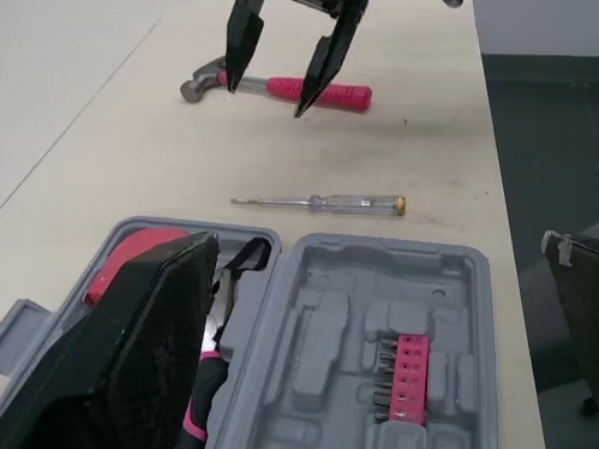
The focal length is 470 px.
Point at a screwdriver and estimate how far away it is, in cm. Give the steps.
Pixel: (390, 205)
Endpoints: (233, 203), (405, 206)
Apparent size = √((405 − 233)² + (206 − 203)²) = 172 px
Actual size ≈ 12.6 cm
Depth = focal length × actual size / apparent size = 470 × 12.6 / 172 = 34.4 cm
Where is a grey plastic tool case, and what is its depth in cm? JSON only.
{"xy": [291, 425], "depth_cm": 22.7}
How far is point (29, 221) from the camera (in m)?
0.352
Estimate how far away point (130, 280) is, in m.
0.071
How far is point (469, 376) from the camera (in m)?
0.235
